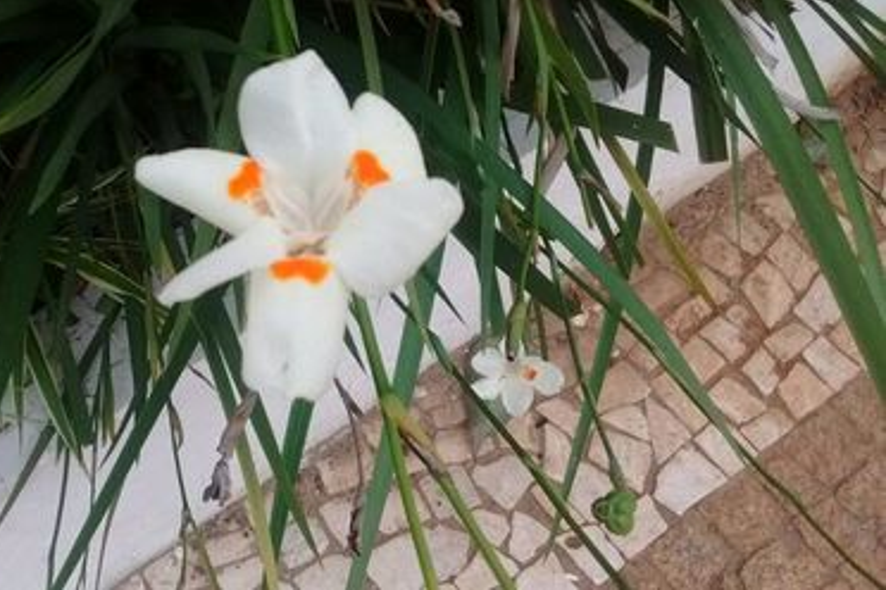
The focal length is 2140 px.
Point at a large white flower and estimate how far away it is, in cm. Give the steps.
Location: (306, 217)
Edge pixels: (275, 391), (329, 72)
Span in pixels = √((329 − 275)² + (391 − 72)²) = 324 px
Physical span ≈ 6.8 cm
Distance from the camera = focal length × physical span / span in pixels = 2140 × 6.8 / 324 = 44.9 cm
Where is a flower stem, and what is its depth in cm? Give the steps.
Location: (394, 443)
Edge pixels: (358, 300), (432, 588)
Span in pixels = √((432 − 358)² + (588 − 300)²) = 297 px
Physical span ≈ 6.5 cm
Distance from the camera = focal length × physical span / span in pixels = 2140 × 6.5 / 297 = 46.8 cm
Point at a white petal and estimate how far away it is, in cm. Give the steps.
Location: (298, 122)
Edge pixels: (272, 65), (327, 186)
Span in pixels = √((327 − 272)² + (186 − 65)²) = 133 px
Physical span ≈ 2.8 cm
Distance from the camera = focal length × physical span / span in pixels = 2140 × 2.8 / 133 = 45.1 cm
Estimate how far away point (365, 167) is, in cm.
45.1
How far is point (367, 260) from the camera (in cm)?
43.2
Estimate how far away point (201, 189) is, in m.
0.451
